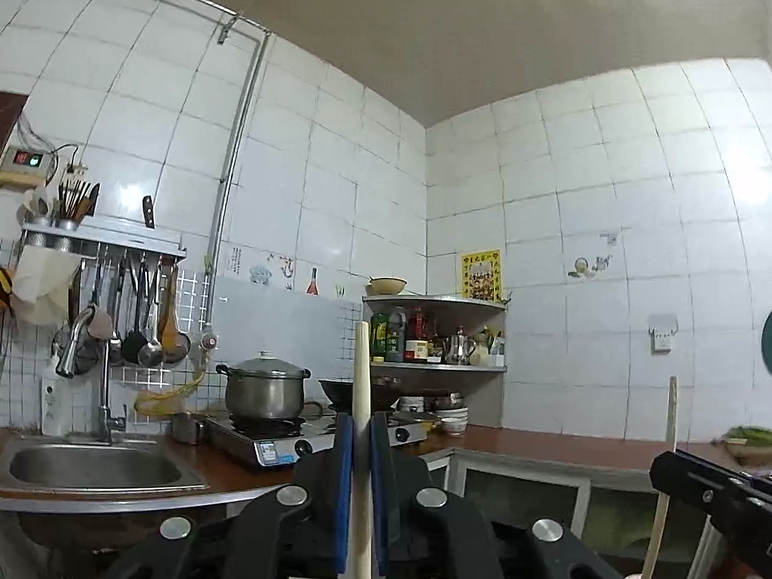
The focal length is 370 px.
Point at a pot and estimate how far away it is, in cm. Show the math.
Position in the image: (264, 388)
Opposite edges: (227, 385), (303, 385)
Apparent size = 303 - 227 = 76 px
Real size ~ 23.3 cm
Distance = focal length * real size / apparent size = 370 * 23.3 / 76 = 113.4 cm
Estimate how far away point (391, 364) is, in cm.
179.6
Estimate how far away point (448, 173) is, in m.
2.228
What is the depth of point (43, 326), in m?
0.885
